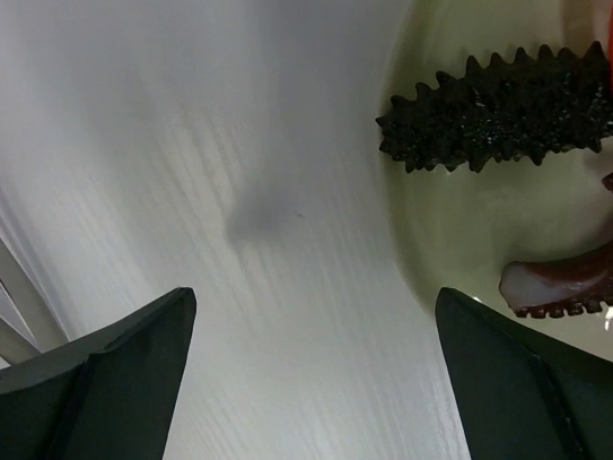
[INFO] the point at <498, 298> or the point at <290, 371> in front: The point at <498, 298>.
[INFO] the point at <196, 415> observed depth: 208 millimeters.
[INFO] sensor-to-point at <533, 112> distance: 119 millimeters.
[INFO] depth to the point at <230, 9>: 141 millimeters.
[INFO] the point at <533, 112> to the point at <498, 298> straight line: 76 millimeters.
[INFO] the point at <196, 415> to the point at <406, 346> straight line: 105 millimeters.
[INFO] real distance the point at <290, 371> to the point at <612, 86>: 154 millimeters.
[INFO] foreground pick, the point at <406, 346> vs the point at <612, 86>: The point at <612, 86>.
